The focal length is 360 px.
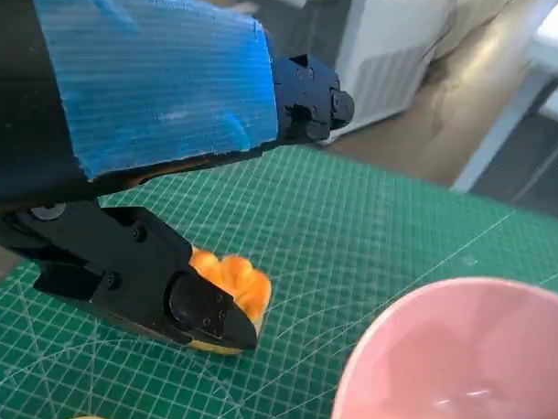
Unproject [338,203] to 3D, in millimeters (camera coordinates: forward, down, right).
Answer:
(360, -6, 60)

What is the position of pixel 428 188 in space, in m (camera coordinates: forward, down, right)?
(0.395, -0.023, 0.166)

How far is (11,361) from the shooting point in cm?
21.7

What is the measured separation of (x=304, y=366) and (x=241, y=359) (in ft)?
0.139

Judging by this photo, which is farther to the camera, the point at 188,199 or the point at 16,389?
the point at 188,199

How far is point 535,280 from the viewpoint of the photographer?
0.325 m

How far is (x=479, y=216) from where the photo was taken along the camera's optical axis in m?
0.375

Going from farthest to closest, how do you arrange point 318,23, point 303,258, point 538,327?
point 318,23, point 303,258, point 538,327

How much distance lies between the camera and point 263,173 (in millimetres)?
375

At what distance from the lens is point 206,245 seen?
0.984 ft

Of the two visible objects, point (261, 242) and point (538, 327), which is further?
point (261, 242)

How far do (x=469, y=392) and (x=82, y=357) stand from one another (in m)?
0.247

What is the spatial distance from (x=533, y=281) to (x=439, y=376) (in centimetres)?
17.2

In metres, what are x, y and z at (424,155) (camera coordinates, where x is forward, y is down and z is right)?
(1.667, -0.250, 0.682)

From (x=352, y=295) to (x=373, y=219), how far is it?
94 mm

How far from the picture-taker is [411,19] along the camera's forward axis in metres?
1.462

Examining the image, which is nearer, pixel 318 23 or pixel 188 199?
pixel 188 199

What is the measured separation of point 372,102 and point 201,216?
1512 mm

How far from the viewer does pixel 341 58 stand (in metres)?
1.400

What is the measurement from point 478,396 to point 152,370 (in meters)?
0.208

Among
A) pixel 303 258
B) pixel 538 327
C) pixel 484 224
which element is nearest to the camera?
pixel 538 327

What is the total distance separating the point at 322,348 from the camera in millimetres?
253

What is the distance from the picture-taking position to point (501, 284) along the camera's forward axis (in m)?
0.194
